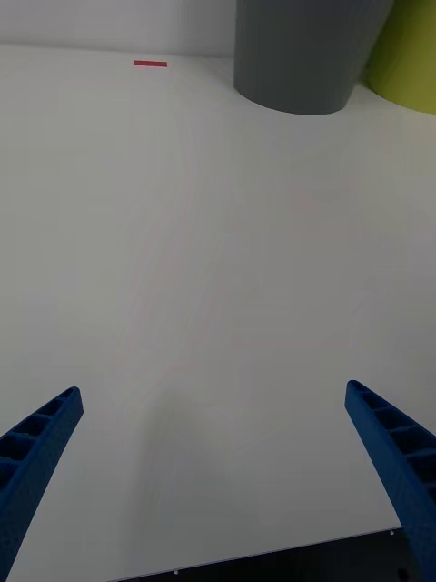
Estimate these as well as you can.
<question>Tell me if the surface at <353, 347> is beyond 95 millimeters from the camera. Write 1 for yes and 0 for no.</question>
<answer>1</answer>
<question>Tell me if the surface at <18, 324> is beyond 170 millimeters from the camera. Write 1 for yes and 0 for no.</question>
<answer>1</answer>
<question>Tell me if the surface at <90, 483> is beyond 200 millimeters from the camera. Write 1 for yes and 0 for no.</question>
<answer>0</answer>
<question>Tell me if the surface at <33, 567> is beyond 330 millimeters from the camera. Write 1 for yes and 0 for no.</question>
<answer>0</answer>
